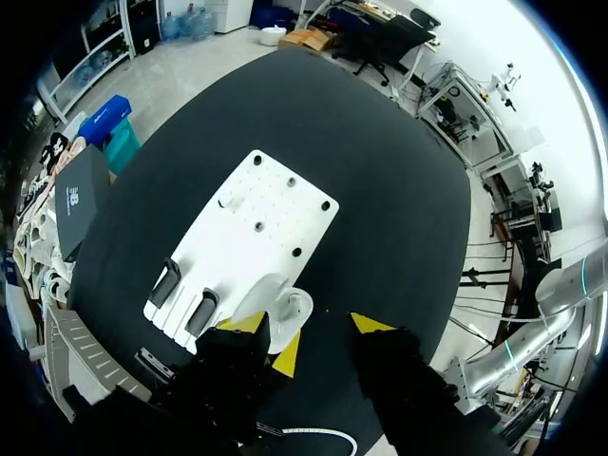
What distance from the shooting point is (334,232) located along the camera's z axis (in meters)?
0.297

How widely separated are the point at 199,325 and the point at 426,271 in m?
0.387

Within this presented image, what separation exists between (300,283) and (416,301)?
8.88 inches

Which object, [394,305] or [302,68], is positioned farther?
[302,68]

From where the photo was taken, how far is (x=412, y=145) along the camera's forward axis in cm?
39.3

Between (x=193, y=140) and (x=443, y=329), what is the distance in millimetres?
609

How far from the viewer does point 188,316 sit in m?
0.215

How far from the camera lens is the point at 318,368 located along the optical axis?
0.841 feet

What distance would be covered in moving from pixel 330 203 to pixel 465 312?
199.4 cm

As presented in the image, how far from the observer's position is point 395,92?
5.157 ft

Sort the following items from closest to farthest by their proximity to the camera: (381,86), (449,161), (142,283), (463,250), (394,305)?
(142,283) < (394,305) < (463,250) < (449,161) < (381,86)

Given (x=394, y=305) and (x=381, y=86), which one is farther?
(x=381, y=86)

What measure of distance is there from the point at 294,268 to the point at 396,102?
2.146m

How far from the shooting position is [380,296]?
0.302 m

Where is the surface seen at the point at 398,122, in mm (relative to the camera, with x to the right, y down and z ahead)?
(223, -288, 397)

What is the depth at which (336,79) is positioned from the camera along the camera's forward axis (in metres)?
0.373

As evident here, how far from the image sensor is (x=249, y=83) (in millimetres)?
307

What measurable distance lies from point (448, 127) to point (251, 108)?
234.9 centimetres

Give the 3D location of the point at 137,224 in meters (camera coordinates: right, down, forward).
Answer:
(-0.255, -0.021, 0.218)

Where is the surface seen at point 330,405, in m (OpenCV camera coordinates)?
(0.037, 0.279, 0.248)

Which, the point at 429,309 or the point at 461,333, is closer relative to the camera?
the point at 429,309

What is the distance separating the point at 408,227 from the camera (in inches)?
13.42

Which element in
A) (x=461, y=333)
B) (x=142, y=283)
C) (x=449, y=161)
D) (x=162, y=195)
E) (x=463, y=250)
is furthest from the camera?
(x=461, y=333)
